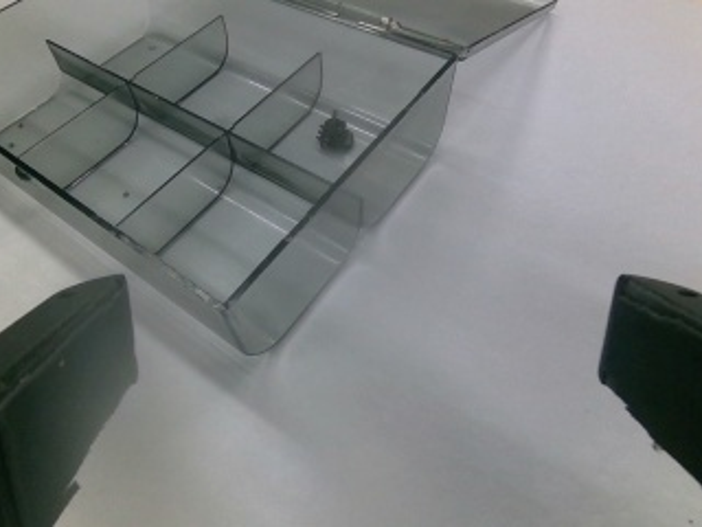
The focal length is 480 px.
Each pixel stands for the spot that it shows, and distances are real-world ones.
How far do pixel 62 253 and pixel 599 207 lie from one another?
0.21 metres

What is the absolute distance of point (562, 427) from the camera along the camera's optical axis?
0.470 feet

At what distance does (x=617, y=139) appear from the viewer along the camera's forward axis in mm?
208

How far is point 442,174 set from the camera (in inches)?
7.80

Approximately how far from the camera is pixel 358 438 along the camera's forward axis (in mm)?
141

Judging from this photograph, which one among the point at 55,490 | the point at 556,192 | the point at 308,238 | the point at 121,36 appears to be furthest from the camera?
the point at 121,36

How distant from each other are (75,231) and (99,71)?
7.5 centimetres

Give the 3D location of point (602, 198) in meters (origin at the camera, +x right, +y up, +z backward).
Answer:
(0.097, 0.025, -0.190)

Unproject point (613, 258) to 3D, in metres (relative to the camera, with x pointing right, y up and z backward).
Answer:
(0.093, 0.002, -0.175)

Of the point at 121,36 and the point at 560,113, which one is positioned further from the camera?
the point at 121,36

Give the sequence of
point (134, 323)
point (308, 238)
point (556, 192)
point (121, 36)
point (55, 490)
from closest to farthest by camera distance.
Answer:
point (55, 490) < point (308, 238) < point (134, 323) < point (556, 192) < point (121, 36)

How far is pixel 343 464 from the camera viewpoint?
13.7cm

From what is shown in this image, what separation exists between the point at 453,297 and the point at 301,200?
67mm

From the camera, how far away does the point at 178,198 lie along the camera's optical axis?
192 mm

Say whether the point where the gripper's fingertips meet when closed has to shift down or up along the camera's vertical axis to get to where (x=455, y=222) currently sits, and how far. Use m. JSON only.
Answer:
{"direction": "up", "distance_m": 0.022}

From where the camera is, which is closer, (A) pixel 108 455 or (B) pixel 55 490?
(B) pixel 55 490

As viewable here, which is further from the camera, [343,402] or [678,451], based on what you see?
[343,402]

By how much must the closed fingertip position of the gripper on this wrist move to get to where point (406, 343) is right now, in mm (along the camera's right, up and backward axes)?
(16, -20, -45)

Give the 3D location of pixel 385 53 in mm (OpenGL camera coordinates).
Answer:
(13, 84, -193)

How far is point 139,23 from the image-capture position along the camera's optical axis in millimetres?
253

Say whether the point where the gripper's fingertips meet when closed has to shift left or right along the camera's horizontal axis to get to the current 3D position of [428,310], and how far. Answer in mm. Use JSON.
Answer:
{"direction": "right", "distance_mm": 24}

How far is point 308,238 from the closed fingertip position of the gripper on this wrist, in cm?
3.0

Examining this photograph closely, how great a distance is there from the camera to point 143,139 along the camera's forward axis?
211mm

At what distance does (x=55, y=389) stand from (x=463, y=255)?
0.464 ft

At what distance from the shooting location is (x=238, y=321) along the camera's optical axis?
12.5cm

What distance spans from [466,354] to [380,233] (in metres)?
0.06

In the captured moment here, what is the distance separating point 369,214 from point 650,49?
17.8cm
